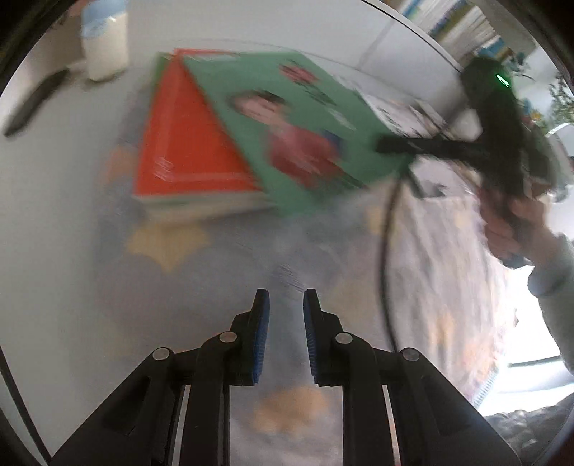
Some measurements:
**Question:** So which is further, the surface at [405, 258] or the orange-red book near [187, 143]?
**Answer:** the surface at [405, 258]

**Question:** farther from camera: the surface at [447, 169] or the surface at [141, 253]?
**Answer:** the surface at [447, 169]

**Question:** Less than 100mm from the camera: is that where the surface at [287, 102] is? Yes or no?
**Answer:** no

**Question:** What's the distance from my viewpoint to the surface at [334, 230], in mm?
**Answer:** 189mm

**Question:** In this photo, does the surface at [274, 266] lie less than 80mm from the point the shot was taken from? Yes or no?
**Answer:** no

**Question:** distance from camera to the surface at [289, 269], in mm?
**Answer:** 164mm

